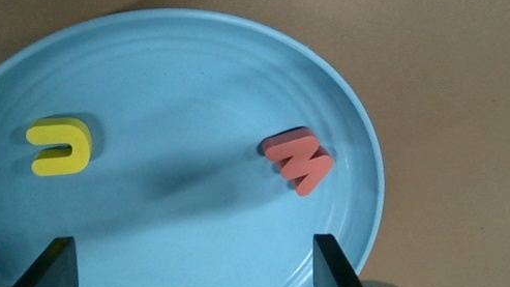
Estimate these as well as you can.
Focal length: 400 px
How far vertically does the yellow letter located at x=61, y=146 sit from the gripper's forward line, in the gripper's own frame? up by 0.036 m
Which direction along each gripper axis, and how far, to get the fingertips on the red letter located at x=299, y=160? right by 0.047 m; up by 0.026 m; forward by 0.026 m
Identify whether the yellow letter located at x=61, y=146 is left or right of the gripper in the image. left
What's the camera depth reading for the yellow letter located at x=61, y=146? ~0.172 m
